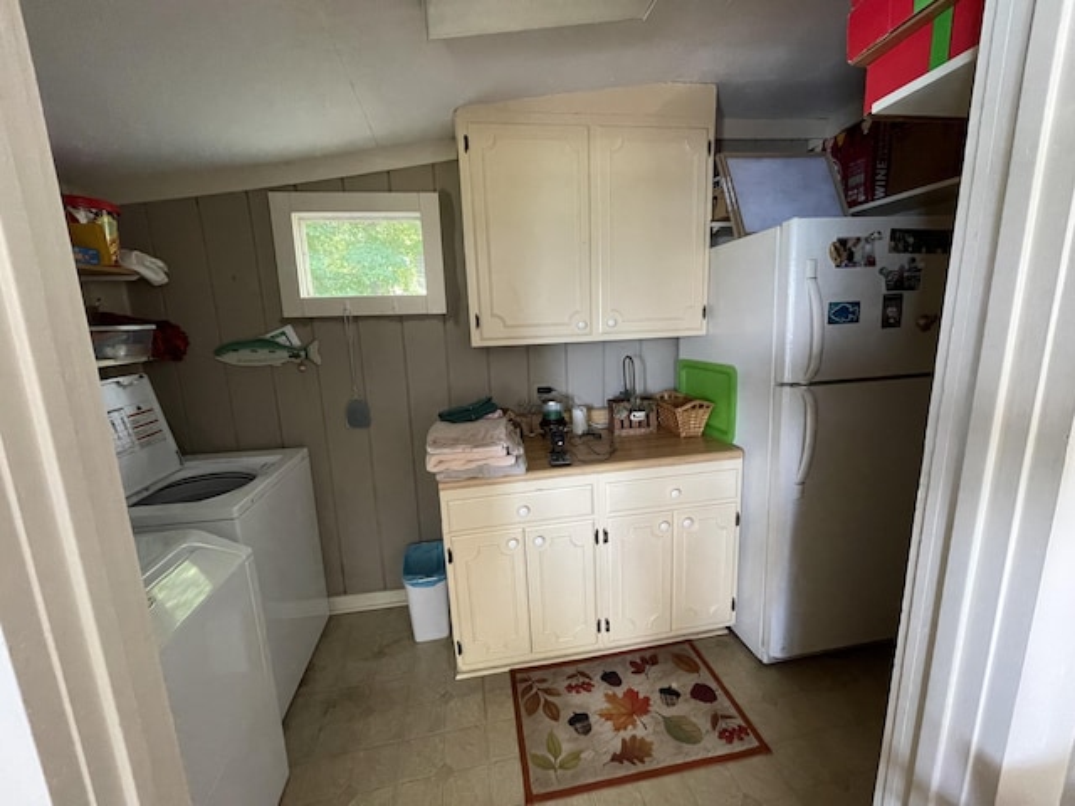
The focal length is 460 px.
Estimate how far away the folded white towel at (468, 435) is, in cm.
174.3
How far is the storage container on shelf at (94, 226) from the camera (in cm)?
153.7
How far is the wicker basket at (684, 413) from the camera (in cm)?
199.6
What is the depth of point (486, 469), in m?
1.676
